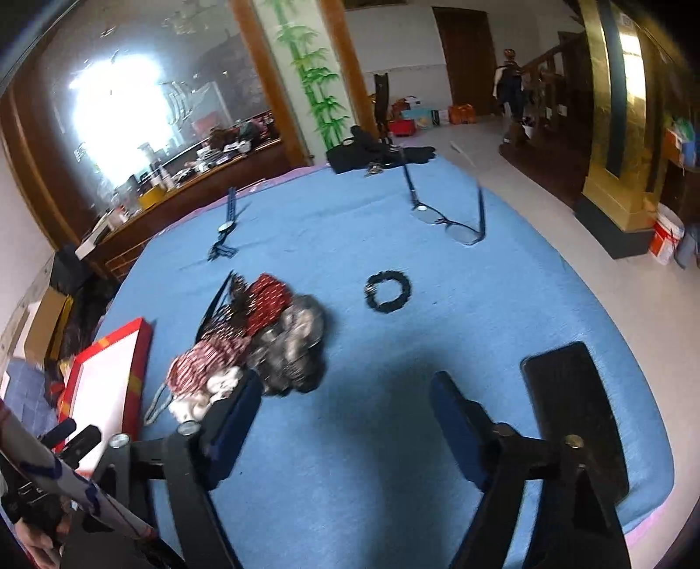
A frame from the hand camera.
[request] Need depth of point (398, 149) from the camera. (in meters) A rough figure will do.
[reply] 0.54 m
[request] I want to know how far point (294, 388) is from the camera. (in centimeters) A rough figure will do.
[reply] 25 cm
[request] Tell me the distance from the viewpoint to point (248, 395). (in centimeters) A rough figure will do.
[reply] 9 cm
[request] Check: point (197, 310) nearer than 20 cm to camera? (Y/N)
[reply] N
